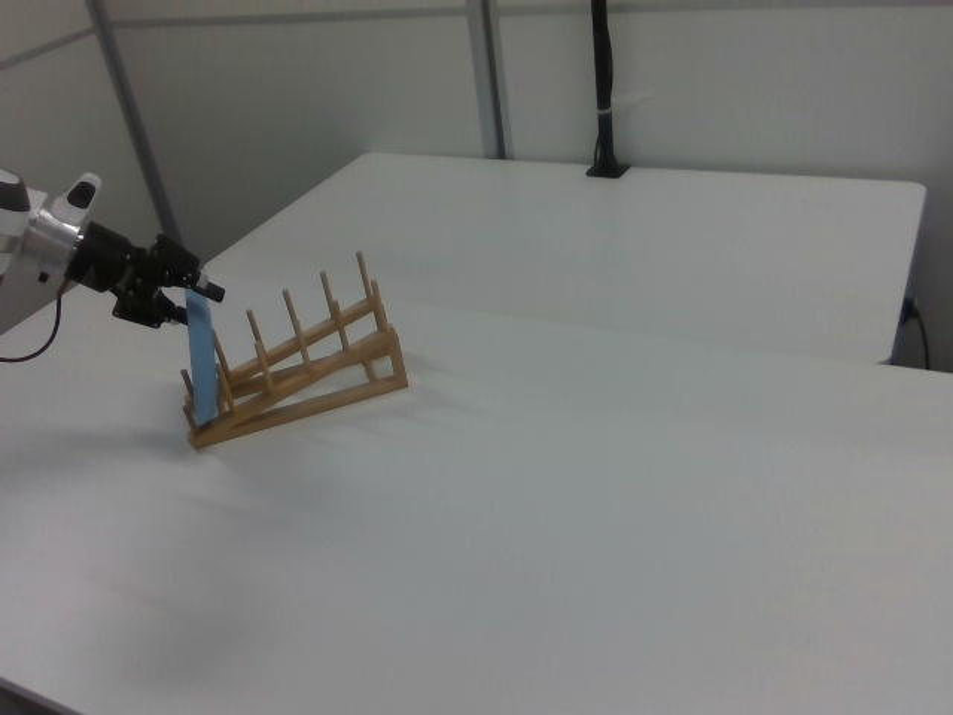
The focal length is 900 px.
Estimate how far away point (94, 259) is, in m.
1.061
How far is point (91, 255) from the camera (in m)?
1.059
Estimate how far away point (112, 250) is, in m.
1.071
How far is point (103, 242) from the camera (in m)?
1.068
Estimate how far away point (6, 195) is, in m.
0.936
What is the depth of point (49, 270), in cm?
105.3
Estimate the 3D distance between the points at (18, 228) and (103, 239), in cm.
12.1
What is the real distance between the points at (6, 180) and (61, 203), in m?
0.090
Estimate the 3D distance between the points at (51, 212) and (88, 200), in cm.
4.3
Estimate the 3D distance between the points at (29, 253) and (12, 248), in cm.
6.8
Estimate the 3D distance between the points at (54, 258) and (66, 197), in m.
0.072
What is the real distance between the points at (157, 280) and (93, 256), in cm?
7.7
